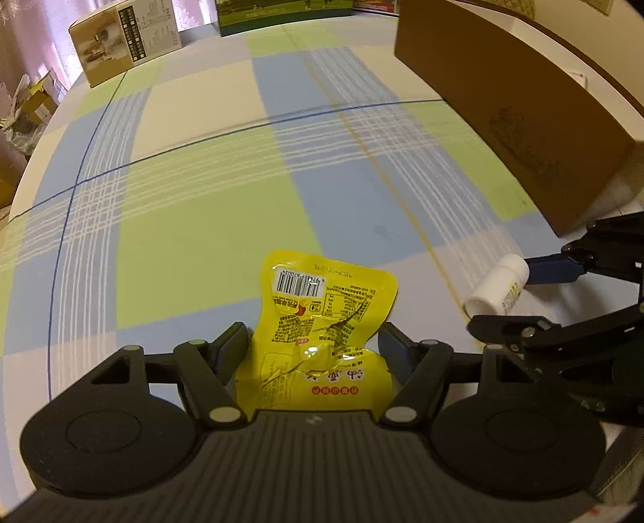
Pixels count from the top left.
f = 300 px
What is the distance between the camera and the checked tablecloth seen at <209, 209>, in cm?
around 20.9 centimetres
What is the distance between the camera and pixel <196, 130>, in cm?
around 26.1 centimetres
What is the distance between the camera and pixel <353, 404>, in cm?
around 12.4 centimetres
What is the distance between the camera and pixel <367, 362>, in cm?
around 13.7 centimetres
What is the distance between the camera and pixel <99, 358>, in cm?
around 15.0 centimetres
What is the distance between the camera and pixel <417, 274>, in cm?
around 18.1 centimetres
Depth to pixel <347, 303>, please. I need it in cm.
around 15.8 centimetres
